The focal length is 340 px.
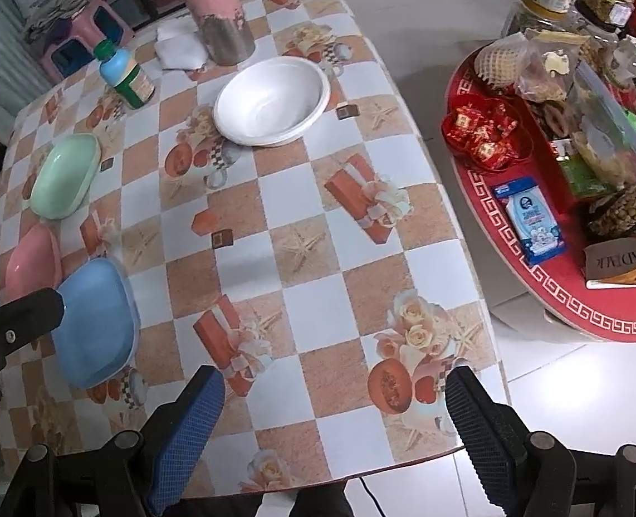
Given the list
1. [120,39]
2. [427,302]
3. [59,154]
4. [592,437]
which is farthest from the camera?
[120,39]

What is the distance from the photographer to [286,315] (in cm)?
32.6

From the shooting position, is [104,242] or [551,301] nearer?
[104,242]

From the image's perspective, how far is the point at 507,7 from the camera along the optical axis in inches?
44.34

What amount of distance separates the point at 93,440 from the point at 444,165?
3.320 ft

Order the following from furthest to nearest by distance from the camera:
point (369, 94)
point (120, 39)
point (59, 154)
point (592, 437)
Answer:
point (120, 39) → point (592, 437) → point (59, 154) → point (369, 94)

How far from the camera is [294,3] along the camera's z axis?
1.494 ft

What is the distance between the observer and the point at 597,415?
2.214ft

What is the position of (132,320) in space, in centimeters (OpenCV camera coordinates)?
(-19.5, 6.2, 31.8)

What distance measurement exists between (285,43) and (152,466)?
51.2cm

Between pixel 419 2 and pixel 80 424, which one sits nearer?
pixel 80 424

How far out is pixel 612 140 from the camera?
1.185 feet

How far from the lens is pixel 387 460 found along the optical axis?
0.897 feet

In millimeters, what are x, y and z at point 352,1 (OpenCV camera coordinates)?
(133, -1133, 1199)

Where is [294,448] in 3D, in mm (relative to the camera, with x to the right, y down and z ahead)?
(-24, 179, 289)

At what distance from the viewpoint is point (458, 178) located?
0.546 meters

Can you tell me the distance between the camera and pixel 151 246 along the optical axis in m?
0.367

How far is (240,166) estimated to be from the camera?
37.9cm

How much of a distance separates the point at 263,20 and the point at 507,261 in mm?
557

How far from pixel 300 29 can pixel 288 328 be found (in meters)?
0.422

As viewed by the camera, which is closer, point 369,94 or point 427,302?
point 427,302

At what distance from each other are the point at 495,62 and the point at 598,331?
529mm
